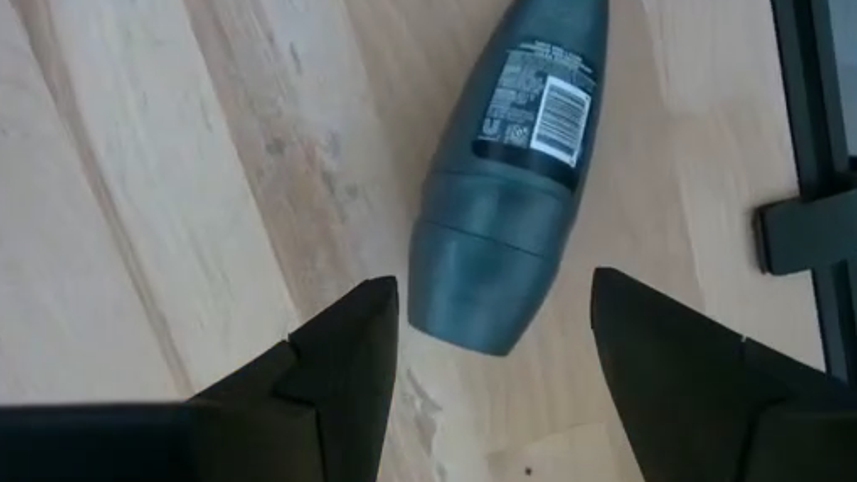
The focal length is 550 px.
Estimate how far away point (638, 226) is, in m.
0.192
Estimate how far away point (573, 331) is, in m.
0.197
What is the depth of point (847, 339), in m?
0.210
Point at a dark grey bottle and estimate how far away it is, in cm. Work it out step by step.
Pixel: (505, 181)
Edges: (445, 132), (585, 179)
Span in the image = √((585 − 445)² + (179 − 132)²) = 148 px
Physical span ≈ 4.1 cm
Depth = focal length × physical span ÷ span in the image = 550 × 4.1 ÷ 148 = 15.2 cm
